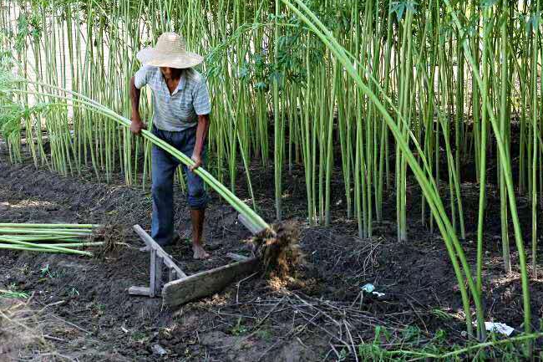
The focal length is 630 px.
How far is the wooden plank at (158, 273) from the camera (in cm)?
357.4
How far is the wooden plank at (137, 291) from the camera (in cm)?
360.2
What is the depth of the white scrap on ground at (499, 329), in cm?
307.9
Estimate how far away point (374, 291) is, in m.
3.584
